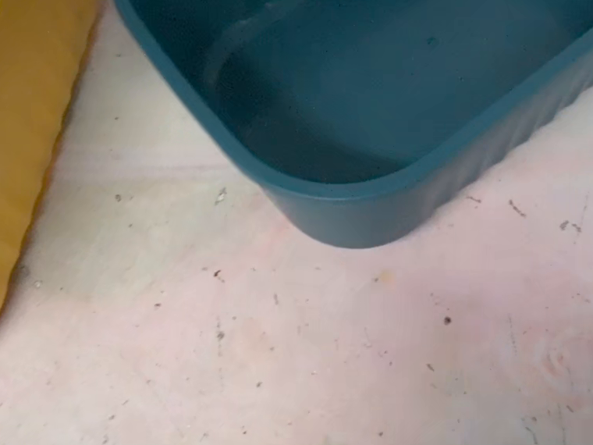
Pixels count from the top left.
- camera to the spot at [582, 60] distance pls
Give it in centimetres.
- Approximately 18.1 cm
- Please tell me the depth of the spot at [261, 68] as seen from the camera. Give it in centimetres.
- Approximately 28.2 cm
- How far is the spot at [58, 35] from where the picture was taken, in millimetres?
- Approximately 274 mm
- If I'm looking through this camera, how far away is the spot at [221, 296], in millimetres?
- Approximately 236 mm
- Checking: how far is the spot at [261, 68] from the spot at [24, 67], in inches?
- Approximately 3.9 in
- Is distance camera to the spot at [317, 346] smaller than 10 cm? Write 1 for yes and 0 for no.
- 0
